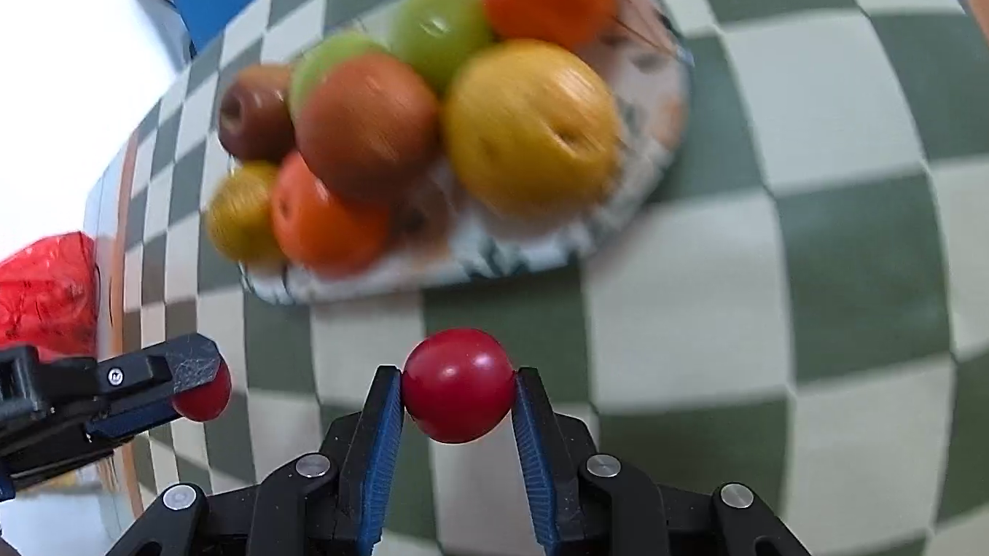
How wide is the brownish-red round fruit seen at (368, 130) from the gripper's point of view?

1.9 inches.

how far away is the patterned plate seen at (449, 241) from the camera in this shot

7.6 inches.

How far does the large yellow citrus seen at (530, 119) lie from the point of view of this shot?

4.9 inches.

